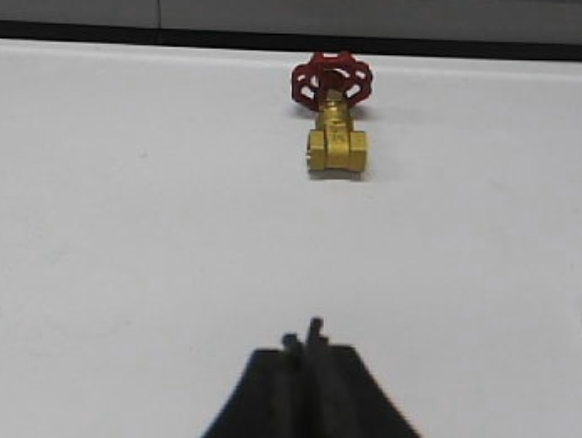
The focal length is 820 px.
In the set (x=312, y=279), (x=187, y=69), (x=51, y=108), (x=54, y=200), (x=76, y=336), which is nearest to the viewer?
(x=76, y=336)

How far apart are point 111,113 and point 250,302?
17.6cm

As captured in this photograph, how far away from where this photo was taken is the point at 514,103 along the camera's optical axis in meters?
0.56

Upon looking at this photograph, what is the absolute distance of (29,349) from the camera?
392 millimetres

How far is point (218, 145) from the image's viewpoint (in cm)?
50.8

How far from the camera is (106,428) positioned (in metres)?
0.36

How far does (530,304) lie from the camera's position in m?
0.43

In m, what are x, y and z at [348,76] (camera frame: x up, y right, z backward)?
(0.089, 0.035, -0.510)

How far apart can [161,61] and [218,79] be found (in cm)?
4.4

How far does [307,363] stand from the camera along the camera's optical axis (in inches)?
4.78

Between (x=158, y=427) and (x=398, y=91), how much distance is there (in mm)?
294

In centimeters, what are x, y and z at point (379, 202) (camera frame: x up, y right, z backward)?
(1.0, 5.2, -48.1)

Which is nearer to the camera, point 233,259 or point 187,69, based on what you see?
point 233,259

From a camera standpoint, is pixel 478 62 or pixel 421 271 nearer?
pixel 421 271

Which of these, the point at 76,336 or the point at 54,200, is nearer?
the point at 76,336

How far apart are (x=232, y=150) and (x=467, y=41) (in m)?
0.21

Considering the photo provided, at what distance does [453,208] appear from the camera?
48.2 cm

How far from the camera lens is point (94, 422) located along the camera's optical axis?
36.7 centimetres

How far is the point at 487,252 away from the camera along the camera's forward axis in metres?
0.46

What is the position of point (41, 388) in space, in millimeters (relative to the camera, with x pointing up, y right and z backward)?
(-77, -114, -378)

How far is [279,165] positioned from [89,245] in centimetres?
12.5

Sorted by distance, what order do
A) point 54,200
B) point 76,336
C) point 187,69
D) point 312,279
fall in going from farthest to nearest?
point 187,69 → point 54,200 → point 312,279 → point 76,336

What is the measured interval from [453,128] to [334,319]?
0.598 ft
